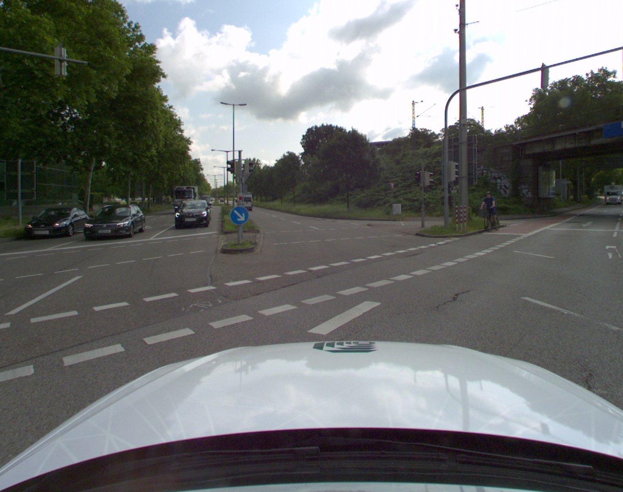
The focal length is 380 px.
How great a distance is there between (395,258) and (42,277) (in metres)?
8.20

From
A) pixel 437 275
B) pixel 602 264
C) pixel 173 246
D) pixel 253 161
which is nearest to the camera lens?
pixel 437 275

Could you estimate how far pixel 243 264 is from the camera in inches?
380

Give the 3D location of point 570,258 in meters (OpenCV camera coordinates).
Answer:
(6.41, 0.32, 9.04)

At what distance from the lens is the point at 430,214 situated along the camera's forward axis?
3178 cm

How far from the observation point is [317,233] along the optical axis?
18.1 metres

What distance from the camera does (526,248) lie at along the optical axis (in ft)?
36.6

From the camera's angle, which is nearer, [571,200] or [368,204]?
[368,204]

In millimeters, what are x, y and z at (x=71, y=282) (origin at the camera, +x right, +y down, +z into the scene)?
(-4913, 695, 8401)

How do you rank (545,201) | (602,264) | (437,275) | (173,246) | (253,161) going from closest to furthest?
(437,275)
(602,264)
(173,246)
(253,161)
(545,201)

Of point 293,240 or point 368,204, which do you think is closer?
point 293,240

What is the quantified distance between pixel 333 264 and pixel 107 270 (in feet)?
17.8

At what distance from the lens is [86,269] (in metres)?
9.81

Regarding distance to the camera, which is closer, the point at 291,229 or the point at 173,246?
the point at 173,246

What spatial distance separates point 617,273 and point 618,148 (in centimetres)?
2940

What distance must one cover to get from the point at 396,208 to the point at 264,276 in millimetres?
25857

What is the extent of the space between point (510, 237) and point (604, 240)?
9.82ft

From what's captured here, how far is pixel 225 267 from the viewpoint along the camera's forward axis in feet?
31.2

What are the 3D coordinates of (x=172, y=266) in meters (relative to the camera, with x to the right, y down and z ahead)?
(-3.36, 0.46, 9.73)

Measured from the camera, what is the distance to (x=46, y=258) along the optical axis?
12.3 m

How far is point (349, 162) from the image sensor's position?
36.1m

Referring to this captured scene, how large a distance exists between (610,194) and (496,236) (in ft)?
194

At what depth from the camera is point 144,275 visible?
868 cm
